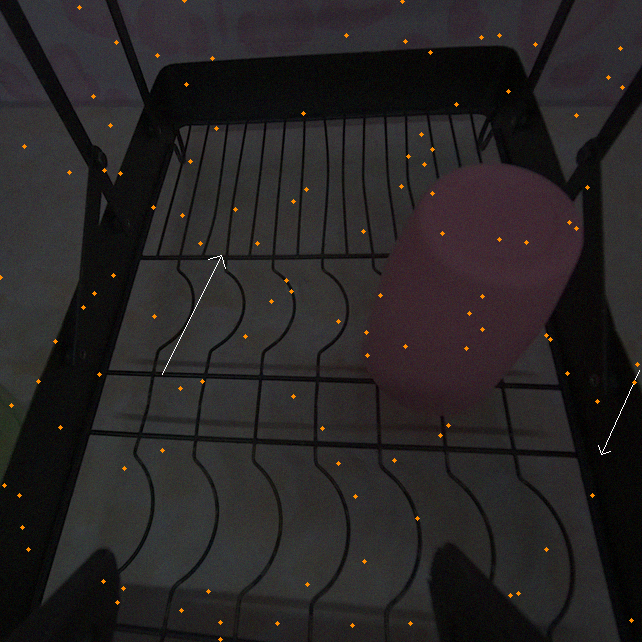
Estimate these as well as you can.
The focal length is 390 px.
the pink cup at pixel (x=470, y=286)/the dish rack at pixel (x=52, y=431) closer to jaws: the pink cup
